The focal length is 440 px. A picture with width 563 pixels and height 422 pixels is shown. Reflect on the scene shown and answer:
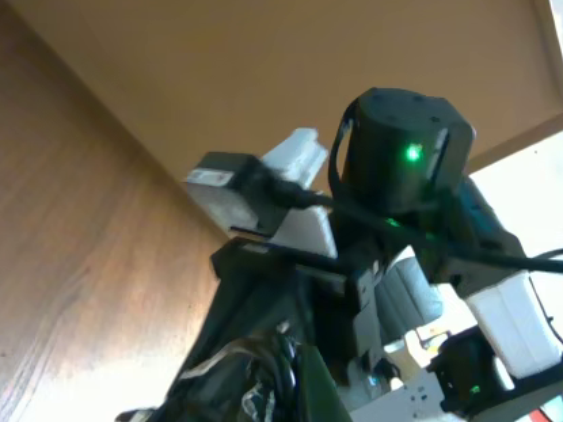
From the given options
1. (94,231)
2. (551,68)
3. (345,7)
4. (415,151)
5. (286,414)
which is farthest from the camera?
(551,68)

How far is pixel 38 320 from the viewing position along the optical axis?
1.683 feet

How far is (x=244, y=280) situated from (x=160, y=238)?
618 millimetres

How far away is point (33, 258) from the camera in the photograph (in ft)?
1.81

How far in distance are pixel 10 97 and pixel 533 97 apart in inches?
37.03

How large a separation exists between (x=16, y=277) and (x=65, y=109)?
0.36 m

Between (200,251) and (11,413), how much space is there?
51.5 cm

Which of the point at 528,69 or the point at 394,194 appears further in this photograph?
the point at 528,69

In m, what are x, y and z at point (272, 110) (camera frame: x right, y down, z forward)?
(-0.018, -0.201, 0.882)

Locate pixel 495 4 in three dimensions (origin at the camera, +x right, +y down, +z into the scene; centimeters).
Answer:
(38.8, -37.3, 77.7)

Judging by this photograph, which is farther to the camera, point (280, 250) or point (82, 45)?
point (82, 45)

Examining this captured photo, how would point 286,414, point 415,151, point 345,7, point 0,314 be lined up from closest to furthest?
point 286,414 < point 415,151 < point 0,314 < point 345,7

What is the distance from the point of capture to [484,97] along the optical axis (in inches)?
34.40

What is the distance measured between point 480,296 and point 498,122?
0.72 metres

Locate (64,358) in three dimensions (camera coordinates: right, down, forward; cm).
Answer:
(-25.2, 17.2, 51.8)

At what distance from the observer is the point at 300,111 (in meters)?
0.89

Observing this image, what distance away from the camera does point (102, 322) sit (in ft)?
1.96

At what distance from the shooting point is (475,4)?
2.550 feet

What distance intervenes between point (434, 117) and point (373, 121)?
4.0 cm

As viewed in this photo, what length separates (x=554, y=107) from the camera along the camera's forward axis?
2.897 feet

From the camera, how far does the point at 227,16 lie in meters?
0.79

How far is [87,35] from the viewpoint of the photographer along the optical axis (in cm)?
79.7

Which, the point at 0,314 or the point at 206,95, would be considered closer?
the point at 0,314
